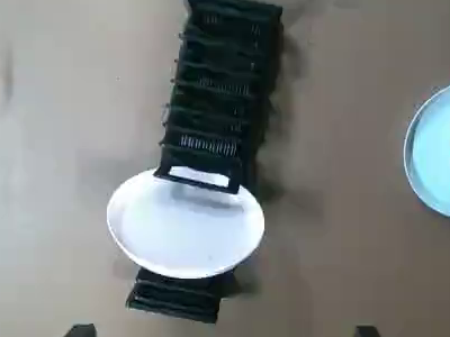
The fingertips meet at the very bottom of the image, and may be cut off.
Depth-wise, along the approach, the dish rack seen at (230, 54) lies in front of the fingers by 16 in.
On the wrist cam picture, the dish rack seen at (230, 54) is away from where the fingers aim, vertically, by 6 in up.
